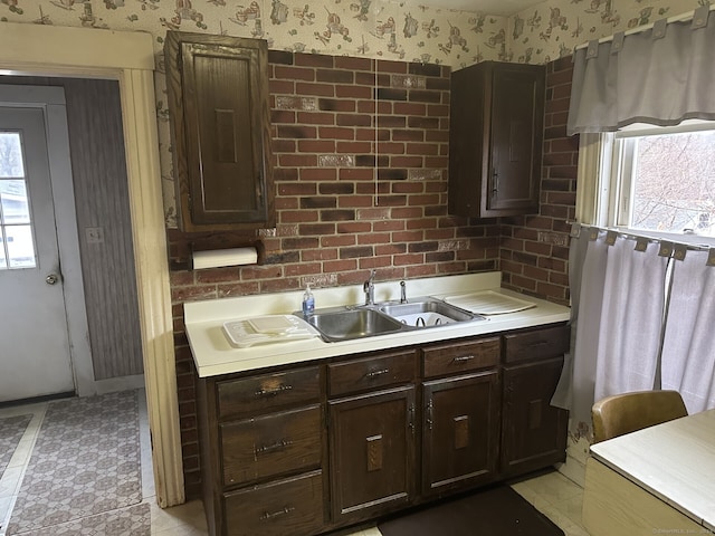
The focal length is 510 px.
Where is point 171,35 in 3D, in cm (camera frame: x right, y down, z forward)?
(-69, -87, 190)

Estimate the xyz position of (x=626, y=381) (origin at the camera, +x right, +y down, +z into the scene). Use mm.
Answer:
(1181, 498, 2250)

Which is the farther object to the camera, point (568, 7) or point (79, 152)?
point (79, 152)

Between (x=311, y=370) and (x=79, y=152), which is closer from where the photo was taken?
(x=311, y=370)

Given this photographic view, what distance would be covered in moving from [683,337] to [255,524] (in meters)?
1.82

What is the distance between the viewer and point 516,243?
2.86 metres

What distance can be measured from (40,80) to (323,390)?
109 inches

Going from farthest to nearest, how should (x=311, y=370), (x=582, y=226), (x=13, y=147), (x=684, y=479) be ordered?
(x=13, y=147) → (x=582, y=226) → (x=311, y=370) → (x=684, y=479)

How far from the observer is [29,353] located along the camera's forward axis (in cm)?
342

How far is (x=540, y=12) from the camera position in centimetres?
258

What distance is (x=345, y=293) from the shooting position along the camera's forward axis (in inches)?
103

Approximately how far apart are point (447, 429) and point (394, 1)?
2055mm

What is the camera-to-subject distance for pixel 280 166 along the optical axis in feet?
7.88

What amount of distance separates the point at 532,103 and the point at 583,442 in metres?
1.70

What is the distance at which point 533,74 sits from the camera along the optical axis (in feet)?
8.15

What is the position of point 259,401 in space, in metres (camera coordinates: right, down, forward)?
(-0.37, 0.50, 1.93)

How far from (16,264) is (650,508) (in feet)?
11.9

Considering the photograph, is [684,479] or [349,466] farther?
[349,466]

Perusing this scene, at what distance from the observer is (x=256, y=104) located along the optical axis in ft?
6.68

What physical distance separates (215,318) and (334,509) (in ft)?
3.24

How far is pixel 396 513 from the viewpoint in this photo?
7.68 ft

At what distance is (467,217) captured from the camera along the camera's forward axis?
2.74 meters

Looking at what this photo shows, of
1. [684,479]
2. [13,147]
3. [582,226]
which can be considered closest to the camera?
[684,479]
